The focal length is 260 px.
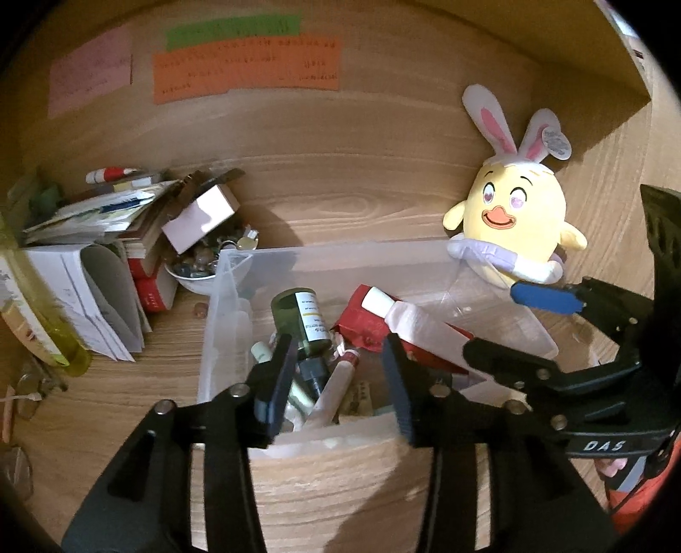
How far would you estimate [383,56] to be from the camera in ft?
0.708

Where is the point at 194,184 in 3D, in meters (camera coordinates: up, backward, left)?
(0.084, -0.207, 0.136)

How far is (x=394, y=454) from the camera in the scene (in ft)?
0.527

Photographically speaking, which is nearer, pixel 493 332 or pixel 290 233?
pixel 493 332

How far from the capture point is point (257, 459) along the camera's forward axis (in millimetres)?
149

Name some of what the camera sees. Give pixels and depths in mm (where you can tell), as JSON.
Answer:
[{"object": "red-capped tube", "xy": [336, 387], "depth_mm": 175}, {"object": "clear bin", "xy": [340, 257]}]

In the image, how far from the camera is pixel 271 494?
0.130m

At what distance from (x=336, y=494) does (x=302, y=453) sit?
1.56 inches

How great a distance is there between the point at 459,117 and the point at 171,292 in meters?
0.420

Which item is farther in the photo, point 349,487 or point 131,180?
point 131,180

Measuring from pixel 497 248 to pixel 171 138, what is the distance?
0.388m

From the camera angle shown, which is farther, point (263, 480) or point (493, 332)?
point (493, 332)

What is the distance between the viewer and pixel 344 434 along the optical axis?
11.1 centimetres

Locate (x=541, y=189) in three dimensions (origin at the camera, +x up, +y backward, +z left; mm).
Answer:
(102, -232, -241)

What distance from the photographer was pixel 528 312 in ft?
0.606

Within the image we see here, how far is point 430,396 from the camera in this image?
0.074 metres

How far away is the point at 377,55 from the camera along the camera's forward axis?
0.704ft

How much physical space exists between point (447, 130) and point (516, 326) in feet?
0.854
